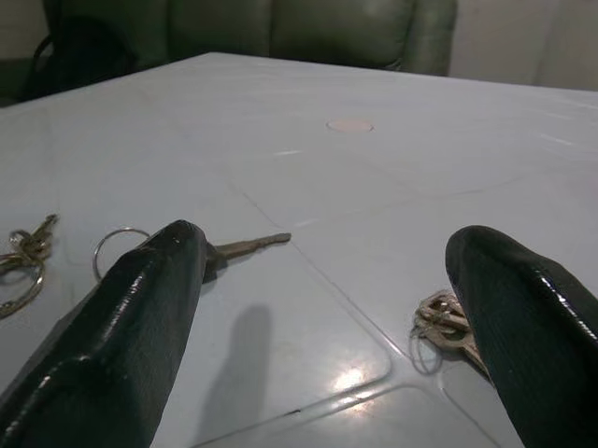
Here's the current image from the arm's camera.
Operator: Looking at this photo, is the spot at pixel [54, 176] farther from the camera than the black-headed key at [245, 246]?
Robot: yep
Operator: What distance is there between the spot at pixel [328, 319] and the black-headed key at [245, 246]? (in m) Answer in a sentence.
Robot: Measured point to point, the spot at pixel [328, 319] and the black-headed key at [245, 246] are 0.060 m apart.
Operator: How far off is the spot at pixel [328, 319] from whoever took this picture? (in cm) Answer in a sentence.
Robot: The distance between the lens and the spot at pixel [328, 319] is 16.2 cm.
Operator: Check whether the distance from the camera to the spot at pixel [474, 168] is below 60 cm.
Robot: yep
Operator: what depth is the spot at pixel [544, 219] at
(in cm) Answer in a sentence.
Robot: In this image, the depth of the spot at pixel [544, 219] is roughly 24.1 cm.
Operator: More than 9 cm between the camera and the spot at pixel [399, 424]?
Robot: yep
